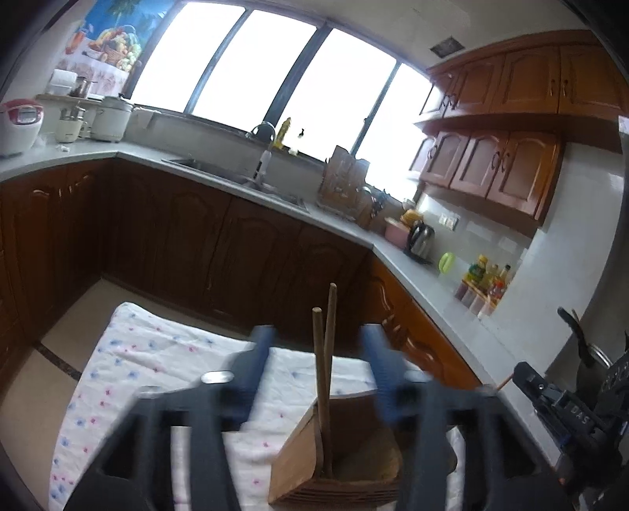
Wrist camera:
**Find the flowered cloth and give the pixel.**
(157, 354)

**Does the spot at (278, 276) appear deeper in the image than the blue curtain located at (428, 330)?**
Blue curtain not found

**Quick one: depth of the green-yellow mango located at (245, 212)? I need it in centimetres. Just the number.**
No green-yellow mango in this image

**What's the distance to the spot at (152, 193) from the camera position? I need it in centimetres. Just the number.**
90

